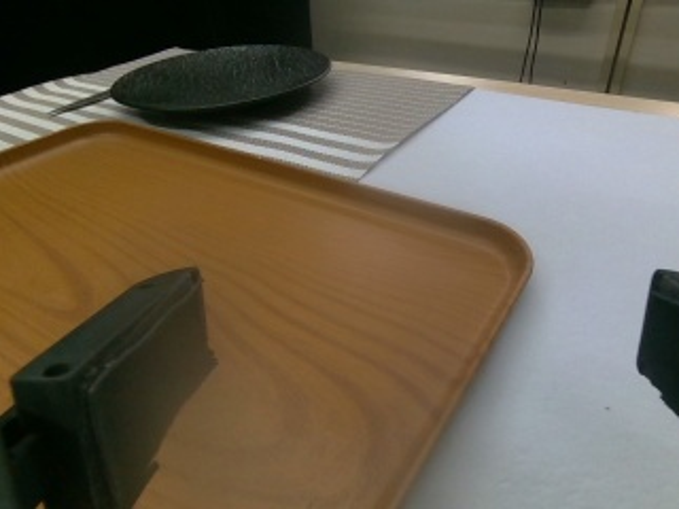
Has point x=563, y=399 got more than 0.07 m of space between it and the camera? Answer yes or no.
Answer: Yes
